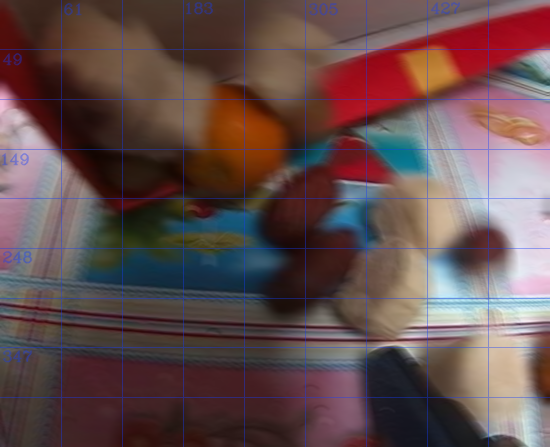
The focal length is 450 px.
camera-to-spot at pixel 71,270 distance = 4.7 in.
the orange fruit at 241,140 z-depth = 4.6 in.
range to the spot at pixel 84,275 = 4.7 in.
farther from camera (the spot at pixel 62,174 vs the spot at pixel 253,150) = The spot at pixel 62,174.
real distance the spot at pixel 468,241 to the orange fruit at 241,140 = 3.7 in.
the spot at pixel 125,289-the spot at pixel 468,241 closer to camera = The spot at pixel 125,289.
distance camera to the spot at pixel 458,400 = 3.8 in.
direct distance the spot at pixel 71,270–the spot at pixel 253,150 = 2.5 in.
